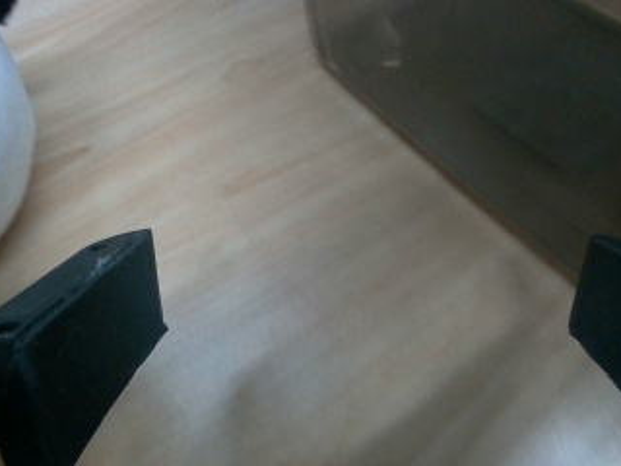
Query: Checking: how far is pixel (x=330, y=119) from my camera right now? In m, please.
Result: Around 0.17 m.
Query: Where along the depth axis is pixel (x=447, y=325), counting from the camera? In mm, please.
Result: Around 124 mm.
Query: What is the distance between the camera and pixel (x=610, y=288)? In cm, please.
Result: Around 7 cm.
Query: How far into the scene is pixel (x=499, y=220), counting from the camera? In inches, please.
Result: Around 6 in.
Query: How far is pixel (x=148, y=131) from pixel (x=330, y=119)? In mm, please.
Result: Around 75 mm.
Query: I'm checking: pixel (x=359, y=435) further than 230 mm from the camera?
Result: No.
